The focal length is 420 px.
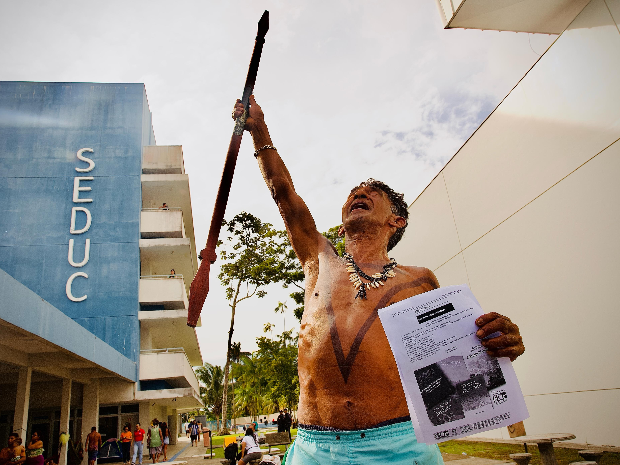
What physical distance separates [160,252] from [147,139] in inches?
274

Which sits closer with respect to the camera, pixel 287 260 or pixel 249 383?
pixel 287 260

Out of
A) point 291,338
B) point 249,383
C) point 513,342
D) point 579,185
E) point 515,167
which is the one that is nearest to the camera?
point 513,342

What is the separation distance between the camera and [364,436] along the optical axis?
1.66 meters

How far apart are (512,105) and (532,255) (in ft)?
9.22

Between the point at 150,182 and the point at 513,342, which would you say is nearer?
the point at 513,342

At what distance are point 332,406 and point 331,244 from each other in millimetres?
1055

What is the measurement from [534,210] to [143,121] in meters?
18.8

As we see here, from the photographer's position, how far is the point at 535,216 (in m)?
7.37

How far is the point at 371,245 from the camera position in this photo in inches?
96.6

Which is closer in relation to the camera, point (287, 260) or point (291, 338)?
point (287, 260)

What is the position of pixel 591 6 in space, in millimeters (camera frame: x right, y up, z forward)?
(4070, 3275, 6168)

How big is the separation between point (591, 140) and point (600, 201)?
911mm

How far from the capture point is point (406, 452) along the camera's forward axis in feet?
5.36

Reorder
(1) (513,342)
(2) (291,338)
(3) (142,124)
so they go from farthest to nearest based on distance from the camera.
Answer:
(2) (291,338), (3) (142,124), (1) (513,342)

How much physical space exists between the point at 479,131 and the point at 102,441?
59.7ft

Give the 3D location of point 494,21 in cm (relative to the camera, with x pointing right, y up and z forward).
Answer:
(376, 430, 863)

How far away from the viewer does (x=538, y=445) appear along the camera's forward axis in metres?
5.50

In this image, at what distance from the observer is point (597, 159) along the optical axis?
19.9 ft

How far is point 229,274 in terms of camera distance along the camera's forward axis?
22.3 meters

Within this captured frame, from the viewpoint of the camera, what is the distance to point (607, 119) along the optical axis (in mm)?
5888

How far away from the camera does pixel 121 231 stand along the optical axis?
1791 cm

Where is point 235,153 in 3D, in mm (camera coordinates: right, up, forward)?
(-450, 471, 2487)
